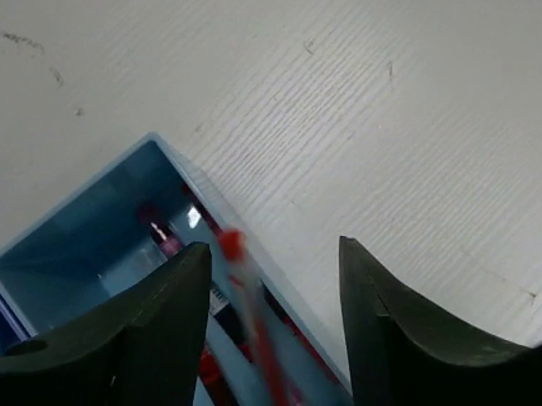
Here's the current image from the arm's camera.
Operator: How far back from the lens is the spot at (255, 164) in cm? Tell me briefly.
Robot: Maybe 23.9cm.
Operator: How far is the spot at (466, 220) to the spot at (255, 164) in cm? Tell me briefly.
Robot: Close to 10.2cm.
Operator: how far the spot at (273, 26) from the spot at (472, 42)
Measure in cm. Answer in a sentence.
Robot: That's roughly 9.7cm.
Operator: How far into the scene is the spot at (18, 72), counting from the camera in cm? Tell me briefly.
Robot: Estimated at 25.2cm.
